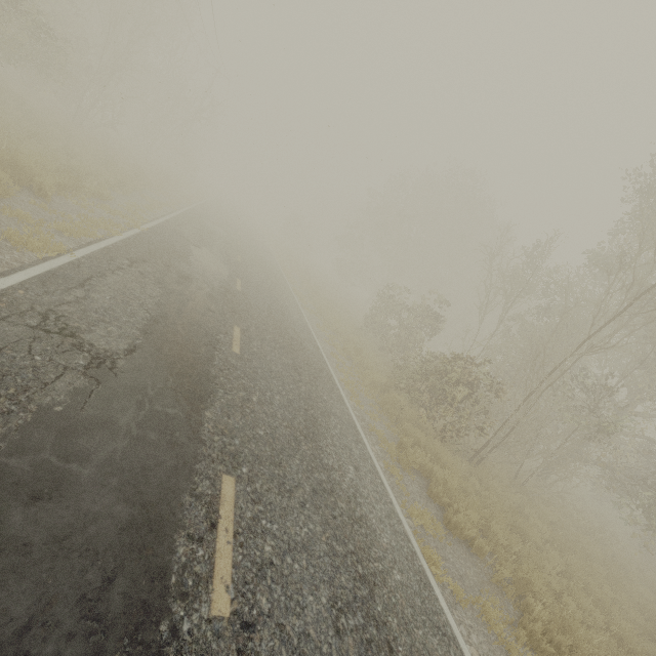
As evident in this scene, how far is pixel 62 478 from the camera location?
115 inches

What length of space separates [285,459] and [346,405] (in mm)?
4183

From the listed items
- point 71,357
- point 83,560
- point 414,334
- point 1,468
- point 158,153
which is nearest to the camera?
point 83,560

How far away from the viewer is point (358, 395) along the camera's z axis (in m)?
10.7

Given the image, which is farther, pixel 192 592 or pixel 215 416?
pixel 215 416

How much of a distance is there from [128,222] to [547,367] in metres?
18.9

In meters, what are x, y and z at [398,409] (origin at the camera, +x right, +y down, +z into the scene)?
(2.51, 2.91, 11.72)

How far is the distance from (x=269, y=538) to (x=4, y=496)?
8.00ft

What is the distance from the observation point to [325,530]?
4.40 meters

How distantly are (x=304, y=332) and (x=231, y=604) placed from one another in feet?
33.5

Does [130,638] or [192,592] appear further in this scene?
[192,592]

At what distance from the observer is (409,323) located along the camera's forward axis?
18.0 meters

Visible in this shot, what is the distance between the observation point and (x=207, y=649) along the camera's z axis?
2.52 metres

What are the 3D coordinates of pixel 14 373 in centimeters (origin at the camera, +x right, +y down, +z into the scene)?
(-339, 49, 355)

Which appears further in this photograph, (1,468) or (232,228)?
(232,228)

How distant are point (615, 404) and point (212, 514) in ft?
44.1

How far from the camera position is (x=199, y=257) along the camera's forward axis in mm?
12156

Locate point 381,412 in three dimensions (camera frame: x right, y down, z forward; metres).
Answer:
(1.79, 2.82, 10.94)

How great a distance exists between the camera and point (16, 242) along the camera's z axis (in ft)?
19.3

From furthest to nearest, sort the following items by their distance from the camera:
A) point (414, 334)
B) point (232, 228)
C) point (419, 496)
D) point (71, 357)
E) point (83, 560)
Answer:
1. point (232, 228)
2. point (414, 334)
3. point (419, 496)
4. point (71, 357)
5. point (83, 560)

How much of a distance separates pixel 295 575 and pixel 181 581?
4.16 ft

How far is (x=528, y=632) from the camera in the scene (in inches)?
220
